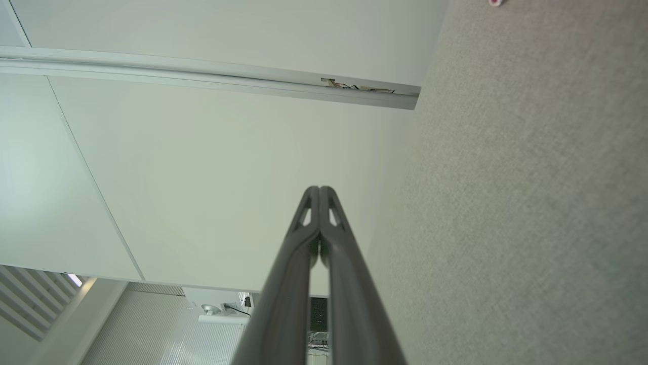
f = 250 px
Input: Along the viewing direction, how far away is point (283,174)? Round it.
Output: Roughly 82 centimetres
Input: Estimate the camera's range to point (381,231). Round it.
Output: Roughly 46 centimetres
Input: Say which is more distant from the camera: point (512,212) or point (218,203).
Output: Point (218,203)
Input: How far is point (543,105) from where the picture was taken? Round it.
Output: Roughly 15 centimetres
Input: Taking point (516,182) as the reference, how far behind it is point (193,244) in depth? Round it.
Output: Roughly 86 centimetres
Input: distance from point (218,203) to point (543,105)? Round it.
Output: Roughly 91 centimetres
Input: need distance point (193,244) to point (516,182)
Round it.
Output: Roughly 113 centimetres
